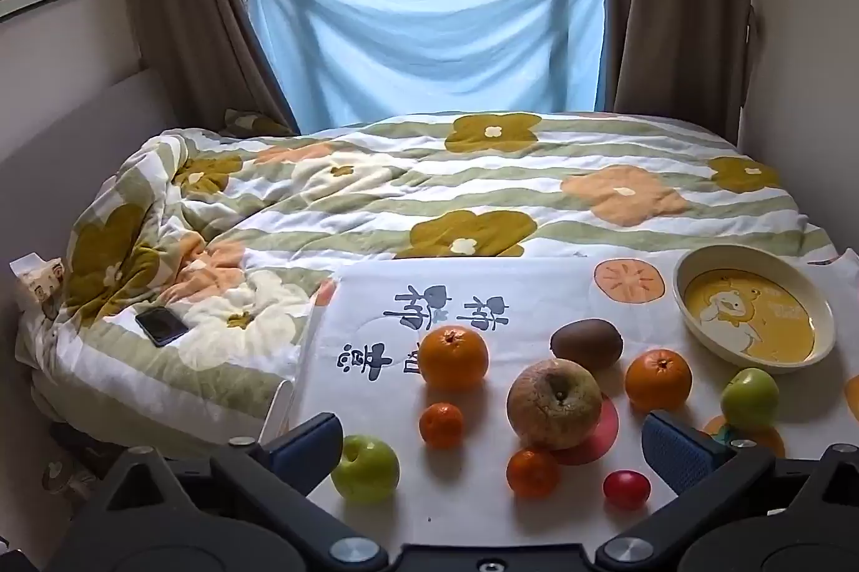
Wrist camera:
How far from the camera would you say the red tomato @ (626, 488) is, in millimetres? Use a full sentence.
Measured from the camera, the red tomato @ (626, 488) is 313 millimetres away.

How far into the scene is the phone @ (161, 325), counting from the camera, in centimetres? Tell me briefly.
The depth of the phone @ (161, 325) is 76.0 centimetres.

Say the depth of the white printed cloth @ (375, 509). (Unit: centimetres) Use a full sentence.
The white printed cloth @ (375, 509) is at a depth of 32.9 centimetres.

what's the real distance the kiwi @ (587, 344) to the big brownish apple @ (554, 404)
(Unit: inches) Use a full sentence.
A straight line from the kiwi @ (587, 344) to the big brownish apple @ (554, 404) would be 3.8 inches long.

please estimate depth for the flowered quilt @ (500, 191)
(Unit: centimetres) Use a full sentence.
The flowered quilt @ (500, 191) appears at a camera distance of 103.3 centimetres.

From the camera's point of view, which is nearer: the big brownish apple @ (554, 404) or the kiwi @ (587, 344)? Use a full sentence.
Of the big brownish apple @ (554, 404) and the kiwi @ (587, 344), nearest the camera position is the big brownish apple.

